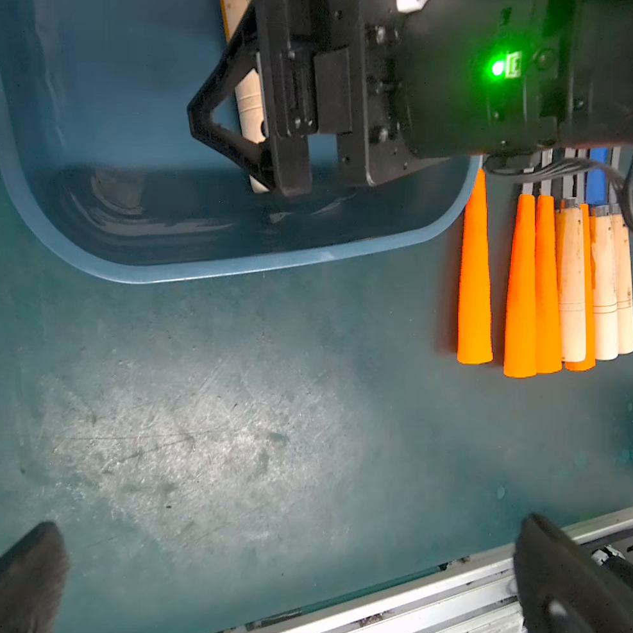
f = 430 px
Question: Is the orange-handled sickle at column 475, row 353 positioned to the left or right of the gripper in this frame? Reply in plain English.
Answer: To line up with the orange-handled sickle at column 475, row 353, the gripper must shift right.

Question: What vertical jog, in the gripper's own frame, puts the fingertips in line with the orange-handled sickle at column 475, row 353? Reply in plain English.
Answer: The up/down move of the end effector in its own frame that lines it up with the orange-handled sickle at column 475, row 353 is 9.5 cm down.

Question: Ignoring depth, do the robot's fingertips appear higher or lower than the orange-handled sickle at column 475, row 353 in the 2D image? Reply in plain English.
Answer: In the 2D image, the robot's fingertips appear lower than the orange-handled sickle at column 475, row 353.

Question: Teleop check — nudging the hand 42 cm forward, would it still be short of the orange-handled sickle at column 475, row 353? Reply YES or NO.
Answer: NO.

